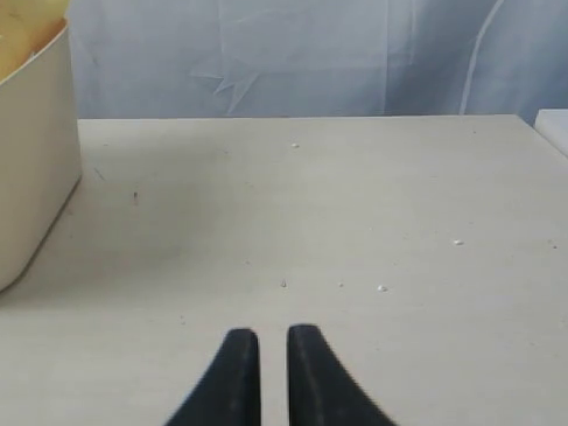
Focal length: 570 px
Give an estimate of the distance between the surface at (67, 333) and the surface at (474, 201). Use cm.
About 36.8 cm.

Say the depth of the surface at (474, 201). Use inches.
About 21.2 in.

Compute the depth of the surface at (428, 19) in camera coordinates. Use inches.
About 28.0 in.

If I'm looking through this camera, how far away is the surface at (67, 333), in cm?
About 37.5 cm.

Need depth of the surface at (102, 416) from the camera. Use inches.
About 12.8 in.

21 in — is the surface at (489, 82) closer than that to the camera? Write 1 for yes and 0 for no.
0

